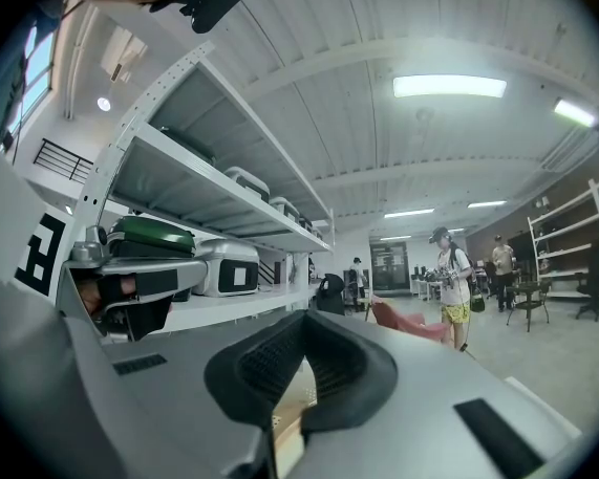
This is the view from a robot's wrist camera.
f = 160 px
Of the two, pixel column 168, row 178 and pixel column 394, row 236, which is closest to the camera? pixel column 168, row 178
So how far away from us is pixel column 392, row 266 in this picture? about 470 cm
what is distance of pixel column 164, row 195 to the camera about 55 cm
quick q: pixel column 293, row 247 farther from cam than pixel column 300, row 165? Return a boolean. false
Distance of pixel column 394, row 236 relative to pixel column 300, row 165? about 412 cm
